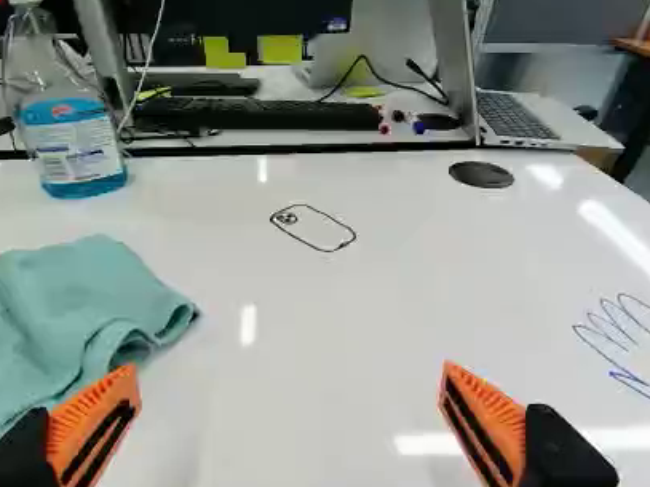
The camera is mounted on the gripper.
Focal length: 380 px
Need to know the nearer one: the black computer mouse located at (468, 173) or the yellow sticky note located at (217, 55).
The black computer mouse
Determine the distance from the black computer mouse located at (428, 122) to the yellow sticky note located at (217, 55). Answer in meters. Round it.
0.40 m
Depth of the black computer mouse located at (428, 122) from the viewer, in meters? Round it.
0.71 m
